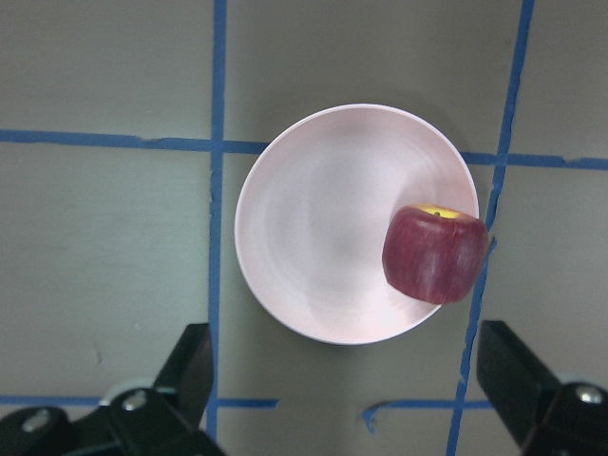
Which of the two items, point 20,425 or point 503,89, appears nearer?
point 20,425

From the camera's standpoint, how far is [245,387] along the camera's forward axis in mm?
420

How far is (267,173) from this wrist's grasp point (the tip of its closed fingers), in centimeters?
21.5

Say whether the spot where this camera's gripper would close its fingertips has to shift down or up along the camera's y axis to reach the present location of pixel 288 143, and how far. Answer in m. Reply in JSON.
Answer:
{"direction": "up", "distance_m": 0.103}

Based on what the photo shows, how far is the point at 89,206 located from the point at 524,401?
0.353 m

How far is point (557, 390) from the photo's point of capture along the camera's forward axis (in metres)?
0.107

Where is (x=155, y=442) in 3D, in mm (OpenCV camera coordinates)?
(-29, 40, 82)

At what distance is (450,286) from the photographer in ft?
1.057

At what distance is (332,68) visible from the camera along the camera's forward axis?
0.350 m

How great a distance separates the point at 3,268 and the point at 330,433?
33.3 cm

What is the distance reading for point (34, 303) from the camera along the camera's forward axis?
0.386m

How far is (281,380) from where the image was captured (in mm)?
421

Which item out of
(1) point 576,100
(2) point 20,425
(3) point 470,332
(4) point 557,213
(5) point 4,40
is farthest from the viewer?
(3) point 470,332

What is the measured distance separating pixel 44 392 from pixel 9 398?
32 millimetres

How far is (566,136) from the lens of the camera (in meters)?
0.374

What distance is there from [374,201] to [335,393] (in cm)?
19.2

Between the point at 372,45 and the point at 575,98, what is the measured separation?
175mm

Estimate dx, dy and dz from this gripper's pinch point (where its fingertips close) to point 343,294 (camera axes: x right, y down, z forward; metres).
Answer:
(0.016, 0.022, 0.235)

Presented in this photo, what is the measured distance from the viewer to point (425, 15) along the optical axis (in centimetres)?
34.3

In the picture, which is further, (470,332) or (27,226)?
(470,332)

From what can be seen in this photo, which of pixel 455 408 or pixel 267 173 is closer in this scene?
pixel 267 173

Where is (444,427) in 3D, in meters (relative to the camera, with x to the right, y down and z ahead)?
(0.133, 0.203, 0.446)

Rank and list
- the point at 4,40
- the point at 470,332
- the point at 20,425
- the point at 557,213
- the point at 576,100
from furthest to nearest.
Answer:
the point at 470,332
the point at 557,213
the point at 576,100
the point at 4,40
the point at 20,425

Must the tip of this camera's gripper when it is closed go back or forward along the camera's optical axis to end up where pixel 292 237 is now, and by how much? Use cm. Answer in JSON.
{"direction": "forward", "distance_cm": 22.0}

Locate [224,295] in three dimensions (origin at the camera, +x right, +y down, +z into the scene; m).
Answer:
(-0.077, 0.062, 0.395)

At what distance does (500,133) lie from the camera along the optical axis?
0.370 metres

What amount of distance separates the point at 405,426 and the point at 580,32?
384 millimetres
